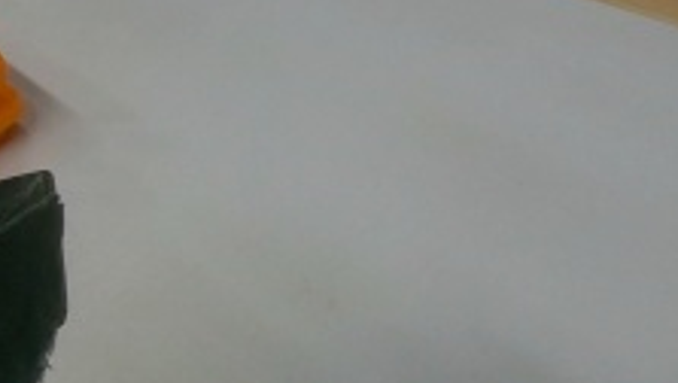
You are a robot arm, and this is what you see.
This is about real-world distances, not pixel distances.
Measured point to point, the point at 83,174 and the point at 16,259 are 25 centimetres apart.
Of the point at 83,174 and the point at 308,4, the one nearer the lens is the point at 83,174.
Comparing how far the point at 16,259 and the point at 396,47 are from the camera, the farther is the point at 396,47.
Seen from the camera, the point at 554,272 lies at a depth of 26 centimetres.
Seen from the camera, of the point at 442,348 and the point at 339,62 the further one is the point at 339,62.
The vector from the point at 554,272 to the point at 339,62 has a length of 16 centimetres.
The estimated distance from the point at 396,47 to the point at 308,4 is 7 centimetres.
